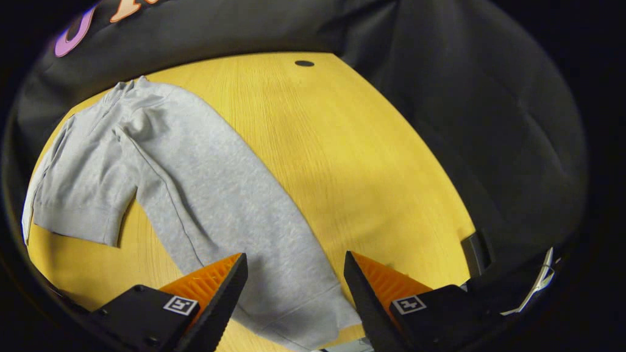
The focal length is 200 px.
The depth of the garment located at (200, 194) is 6.6 inches.
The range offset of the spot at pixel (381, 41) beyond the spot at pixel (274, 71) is 5.2 inches.
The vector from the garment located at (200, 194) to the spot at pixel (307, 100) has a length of 9.3 inches.
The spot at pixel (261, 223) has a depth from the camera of 6.5 inches.
